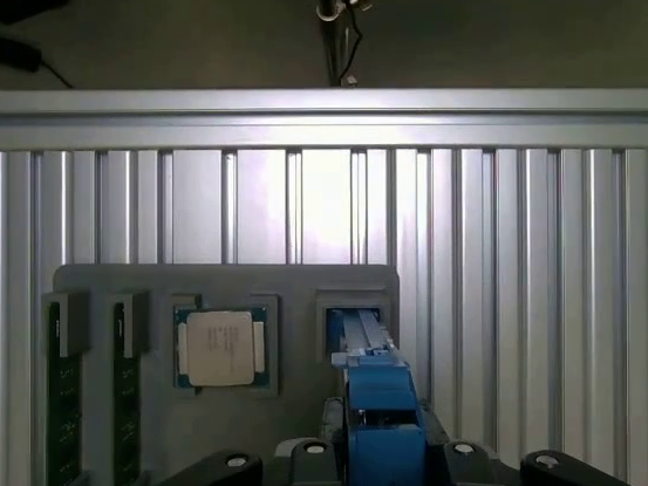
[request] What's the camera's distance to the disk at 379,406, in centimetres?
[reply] 11.7cm
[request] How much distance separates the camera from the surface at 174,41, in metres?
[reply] 1.124m
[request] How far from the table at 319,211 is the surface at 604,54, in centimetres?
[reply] 112.0cm
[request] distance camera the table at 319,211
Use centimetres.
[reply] 28.1cm
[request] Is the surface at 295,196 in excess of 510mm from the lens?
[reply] Nope
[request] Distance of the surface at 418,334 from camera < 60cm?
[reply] Yep
